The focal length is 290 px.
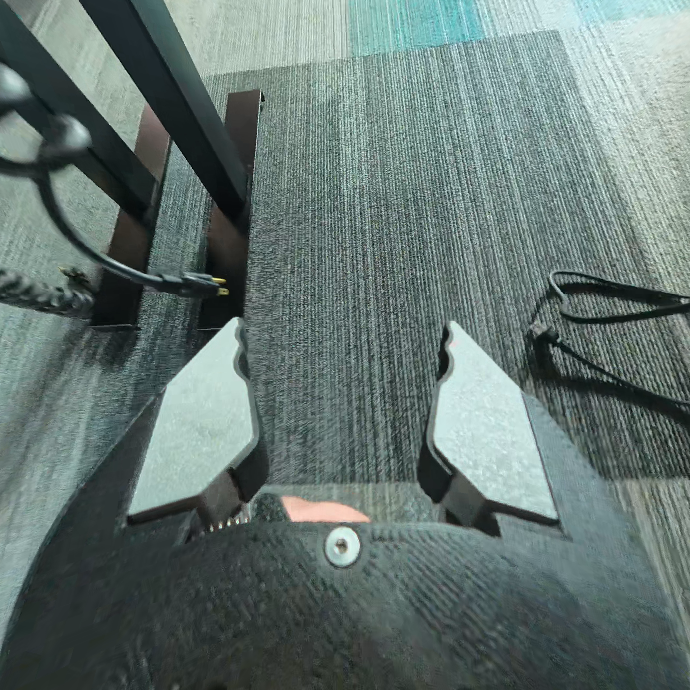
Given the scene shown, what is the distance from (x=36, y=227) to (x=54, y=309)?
322mm

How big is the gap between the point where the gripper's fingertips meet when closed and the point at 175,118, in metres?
0.439

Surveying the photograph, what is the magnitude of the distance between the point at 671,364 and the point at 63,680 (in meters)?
0.636

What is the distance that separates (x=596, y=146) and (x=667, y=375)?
435mm

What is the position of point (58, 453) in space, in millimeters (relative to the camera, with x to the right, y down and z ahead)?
(-462, 175, 468)

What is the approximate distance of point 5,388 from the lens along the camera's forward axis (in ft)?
1.672

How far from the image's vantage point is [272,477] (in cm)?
42.6

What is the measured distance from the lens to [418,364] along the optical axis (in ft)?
1.493

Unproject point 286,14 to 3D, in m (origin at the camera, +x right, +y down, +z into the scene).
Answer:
(-0.152, -0.864, 0.756)

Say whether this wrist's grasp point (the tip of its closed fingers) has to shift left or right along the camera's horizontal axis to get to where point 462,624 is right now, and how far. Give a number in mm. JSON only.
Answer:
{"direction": "right", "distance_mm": 17}

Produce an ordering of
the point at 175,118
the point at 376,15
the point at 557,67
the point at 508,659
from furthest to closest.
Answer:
the point at 376,15
the point at 557,67
the point at 175,118
the point at 508,659

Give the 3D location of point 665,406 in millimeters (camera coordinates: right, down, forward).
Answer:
(446, 86, 404)

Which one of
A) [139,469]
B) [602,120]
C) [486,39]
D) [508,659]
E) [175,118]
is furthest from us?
[486,39]

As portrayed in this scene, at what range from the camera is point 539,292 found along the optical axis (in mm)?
469

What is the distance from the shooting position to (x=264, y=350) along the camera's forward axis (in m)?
0.485

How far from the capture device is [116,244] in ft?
1.820

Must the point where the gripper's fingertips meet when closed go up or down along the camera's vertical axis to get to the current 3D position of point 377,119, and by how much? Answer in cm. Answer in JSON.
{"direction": "up", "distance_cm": 46.5}

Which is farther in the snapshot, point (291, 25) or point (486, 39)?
point (291, 25)

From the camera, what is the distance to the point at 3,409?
1.635ft

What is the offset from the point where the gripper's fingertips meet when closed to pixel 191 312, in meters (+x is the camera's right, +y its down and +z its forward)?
(-0.275, -0.044, 0.368)

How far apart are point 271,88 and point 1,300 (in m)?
0.674

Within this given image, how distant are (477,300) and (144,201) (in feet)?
2.115

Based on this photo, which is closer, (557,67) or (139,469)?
(139,469)

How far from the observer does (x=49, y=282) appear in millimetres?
568

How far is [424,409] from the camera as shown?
0.434 meters

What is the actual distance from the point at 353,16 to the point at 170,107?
0.672m

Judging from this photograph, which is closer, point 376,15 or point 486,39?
point 486,39
